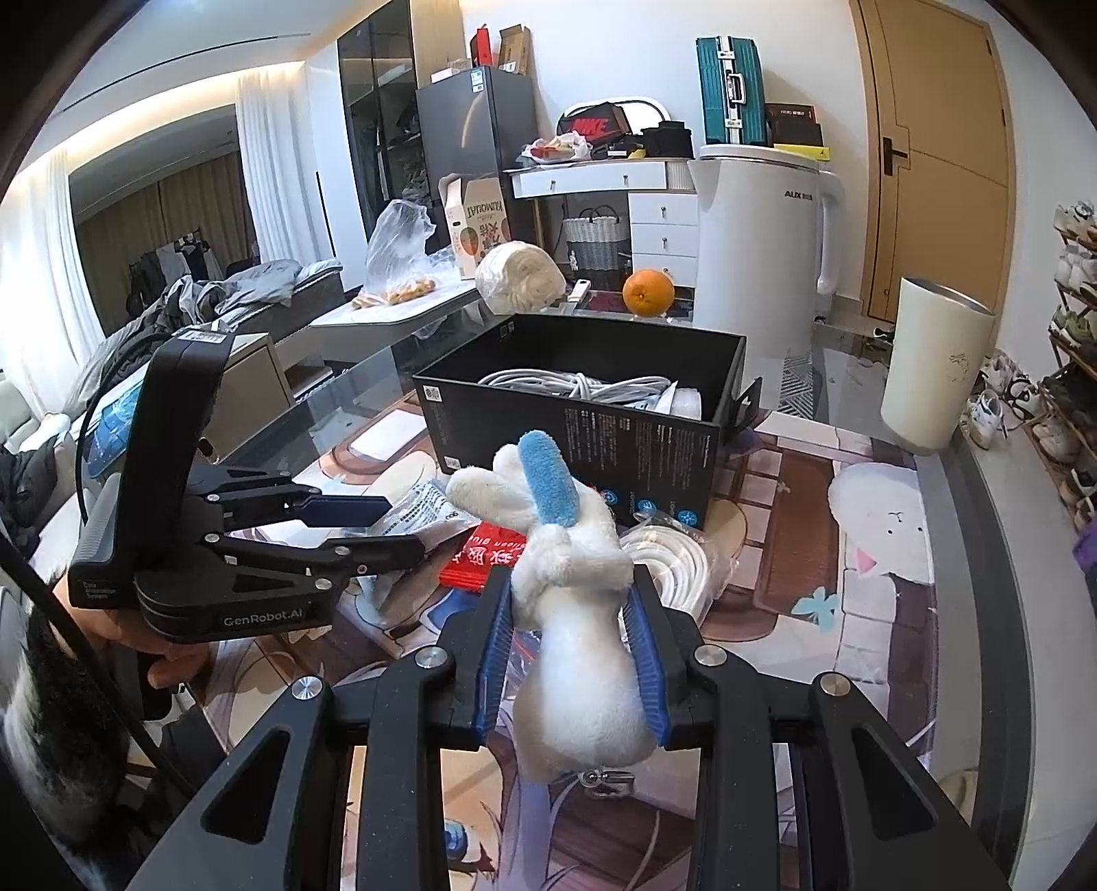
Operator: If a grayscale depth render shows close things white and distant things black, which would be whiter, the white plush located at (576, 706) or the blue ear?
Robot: the white plush
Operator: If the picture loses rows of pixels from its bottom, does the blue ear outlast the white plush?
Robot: yes
